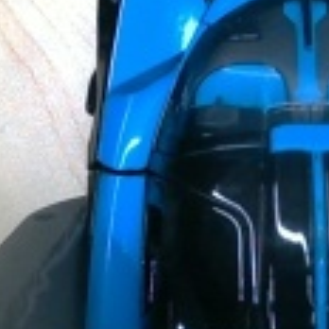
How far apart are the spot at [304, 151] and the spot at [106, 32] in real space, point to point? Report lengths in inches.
I'd say 1.4 inches.

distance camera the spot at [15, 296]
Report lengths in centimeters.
6.6 centimeters from the camera.

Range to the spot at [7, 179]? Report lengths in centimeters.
The spot at [7, 179] sits about 11.9 centimeters away.

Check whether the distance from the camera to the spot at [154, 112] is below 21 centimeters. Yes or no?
Yes.

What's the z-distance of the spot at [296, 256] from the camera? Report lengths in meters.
Looks like 0.071 meters.

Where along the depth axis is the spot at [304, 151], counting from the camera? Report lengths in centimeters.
7.6 centimeters.

